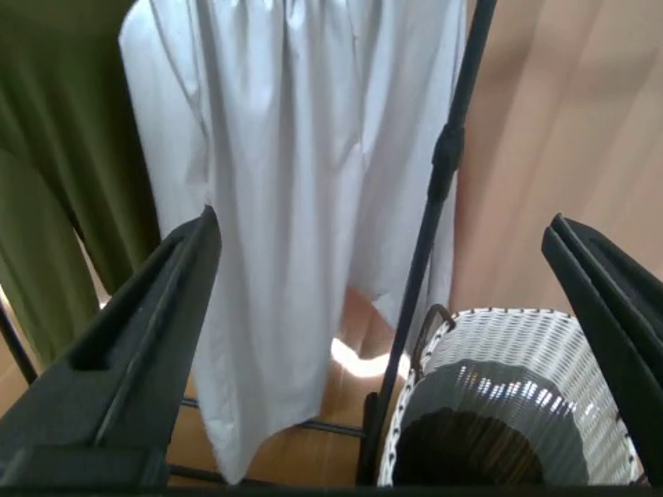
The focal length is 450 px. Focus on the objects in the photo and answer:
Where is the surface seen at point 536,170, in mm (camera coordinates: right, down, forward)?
(406, -154, 867)

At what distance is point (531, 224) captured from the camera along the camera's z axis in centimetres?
94.8

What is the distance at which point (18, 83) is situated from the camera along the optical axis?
0.41 metres

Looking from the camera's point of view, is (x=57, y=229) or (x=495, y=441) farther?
(x=495, y=441)

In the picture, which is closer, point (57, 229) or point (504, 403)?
point (57, 229)

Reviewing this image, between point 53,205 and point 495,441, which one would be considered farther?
point 495,441

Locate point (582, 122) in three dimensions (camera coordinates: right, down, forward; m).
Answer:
(0.458, -0.230, 0.795)

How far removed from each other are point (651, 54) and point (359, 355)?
0.90 metres

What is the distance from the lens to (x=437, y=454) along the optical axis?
3.182ft

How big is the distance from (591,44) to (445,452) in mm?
843

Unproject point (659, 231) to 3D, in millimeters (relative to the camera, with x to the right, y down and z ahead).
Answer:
(683, -36, 897)

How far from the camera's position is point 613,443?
0.66 m

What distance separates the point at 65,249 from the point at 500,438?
0.90 metres

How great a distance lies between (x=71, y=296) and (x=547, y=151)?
0.81 meters

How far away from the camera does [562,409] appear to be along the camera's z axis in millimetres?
843

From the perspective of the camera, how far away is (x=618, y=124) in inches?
31.24

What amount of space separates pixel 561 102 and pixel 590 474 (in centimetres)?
63.1

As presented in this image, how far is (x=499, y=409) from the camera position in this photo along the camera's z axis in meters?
0.95

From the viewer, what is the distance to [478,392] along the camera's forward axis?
95.9 cm

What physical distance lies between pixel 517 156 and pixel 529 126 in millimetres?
64

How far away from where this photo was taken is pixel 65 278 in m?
0.53
